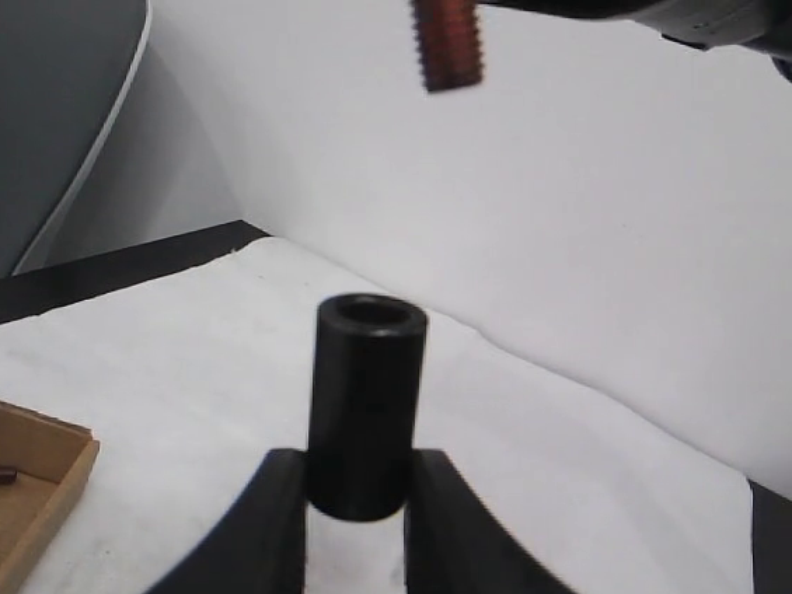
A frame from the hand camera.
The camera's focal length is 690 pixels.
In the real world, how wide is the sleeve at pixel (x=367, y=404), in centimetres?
1.7cm
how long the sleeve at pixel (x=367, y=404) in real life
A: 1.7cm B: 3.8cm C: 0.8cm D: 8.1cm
B
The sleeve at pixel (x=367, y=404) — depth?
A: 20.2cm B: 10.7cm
B
